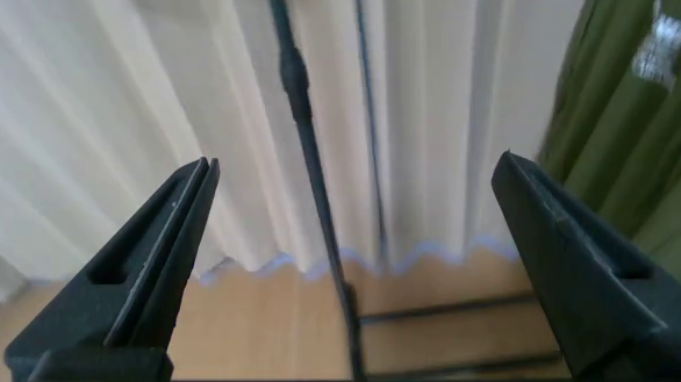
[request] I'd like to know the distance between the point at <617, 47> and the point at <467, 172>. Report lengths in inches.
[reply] 16.0 inches
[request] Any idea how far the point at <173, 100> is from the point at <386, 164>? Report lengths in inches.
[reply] 19.4 inches
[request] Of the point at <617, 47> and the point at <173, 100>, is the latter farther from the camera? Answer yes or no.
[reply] yes
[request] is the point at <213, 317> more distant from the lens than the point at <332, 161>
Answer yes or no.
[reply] yes
